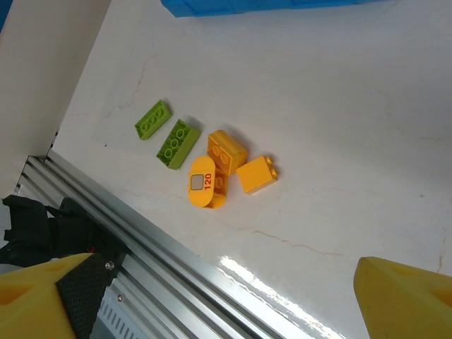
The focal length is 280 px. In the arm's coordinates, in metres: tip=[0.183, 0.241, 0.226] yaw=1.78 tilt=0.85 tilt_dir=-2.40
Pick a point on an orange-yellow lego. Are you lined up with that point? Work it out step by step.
Orange-yellow lego: at (256, 174)
Where the gripper would land, going straight down: (336, 248)
Gap right in the image: about -0.076 m
Gap up in the image: about 0.080 m
Image right, in the arm's axes = (cos(yaw), sin(yaw)) = (cos(1.78), sin(1.78)) = (-0.208, 0.978)
Image up, in the arm's axes = (-sin(yaw), cos(yaw)) = (-0.978, -0.208)
Move = gap right * image right + gap up * image up = -0.076 * (-0.208, 0.978) + 0.080 * (-0.978, -0.208) = (-0.062, -0.091) m
Target = tip + move = (0.183, 0.241) + (-0.062, -0.091) = (0.121, 0.150) m
Length of the move = sqrt((-0.062)^2 + (-0.091)^2) = 0.110 m
Lined up (within 0.02 m)? 0.110 >= 0.02, so no
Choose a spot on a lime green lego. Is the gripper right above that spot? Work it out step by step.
Lime green lego: at (178, 145)
Where the gripper would land, going straight down: (336, 248)
Gap right in the image: about -0.192 m
Gap up in the image: about 0.133 m
Image right, in the arm's axes = (cos(yaw), sin(yaw)) = (cos(1.78), sin(1.78)) = (-0.208, 0.978)
Image up, in the arm's axes = (-sin(yaw), cos(yaw)) = (-0.978, -0.208)
Move = gap right * image right + gap up * image up = -0.192 * (-0.208, 0.978) + 0.133 * (-0.978, -0.208) = (-0.090, -0.215) m
Target = tip + move = (0.183, 0.241) + (-0.090, -0.215) = (0.093, 0.026) m
Length of the move = sqrt((-0.090)^2 + (-0.215)^2) = 0.233 m
Lined up (within 0.02 m)? 0.233 >= 0.02, so no
